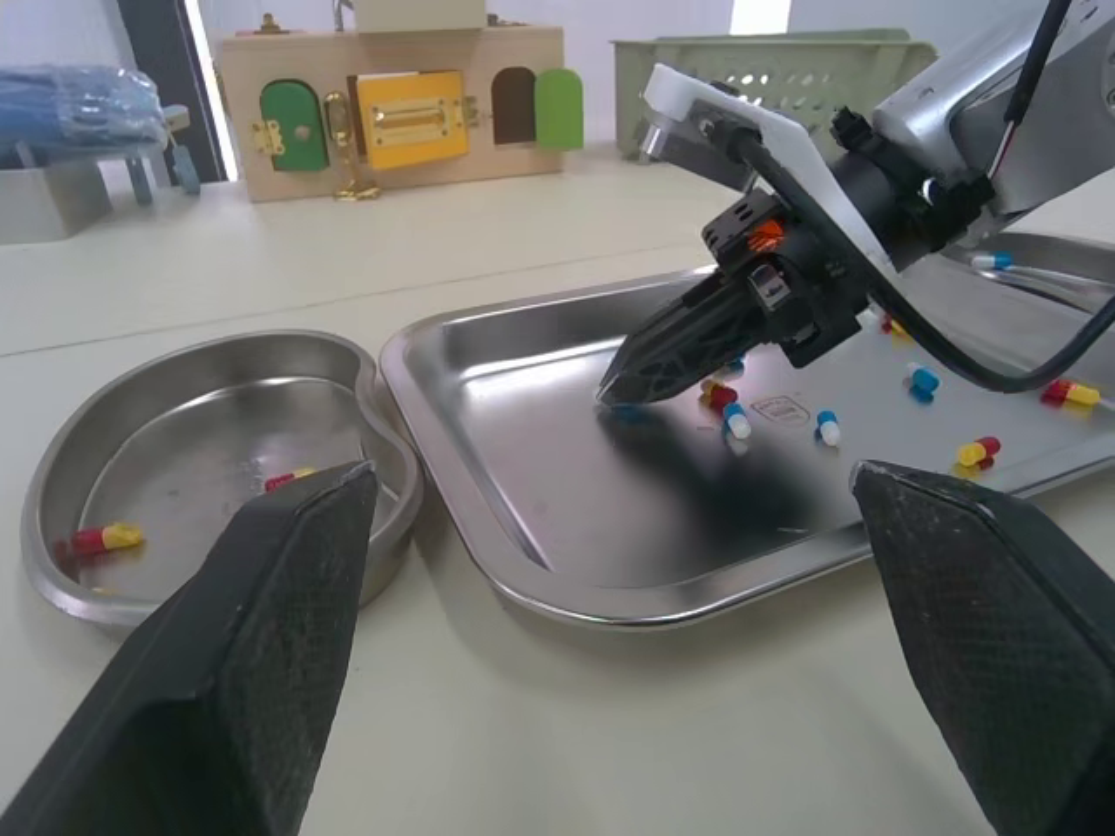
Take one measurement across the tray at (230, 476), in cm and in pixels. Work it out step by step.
Real span ≈ 12.3 cm
Opposite edges: (26, 498), (414, 457)
Span in pixels = √((414 − 26)² + (498 − 457)²) = 390 px
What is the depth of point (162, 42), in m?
0.759
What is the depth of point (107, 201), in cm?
60.3
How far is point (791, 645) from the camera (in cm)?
18.1
